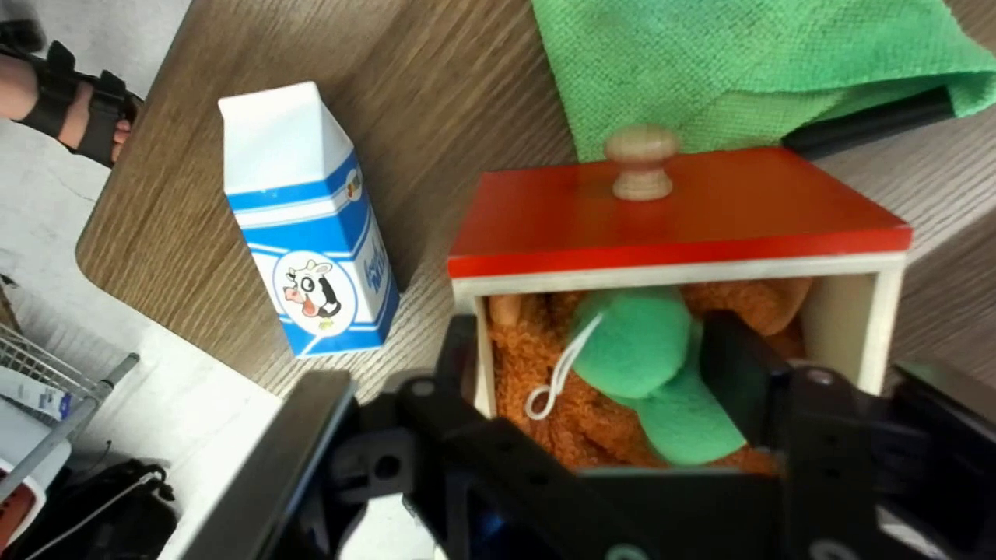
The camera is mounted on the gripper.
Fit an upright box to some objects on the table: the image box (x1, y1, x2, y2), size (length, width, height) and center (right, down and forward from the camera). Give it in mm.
blue white milk carton: [219, 82, 399, 357]; [101, 42, 43]; [-71, -25, 231] mm

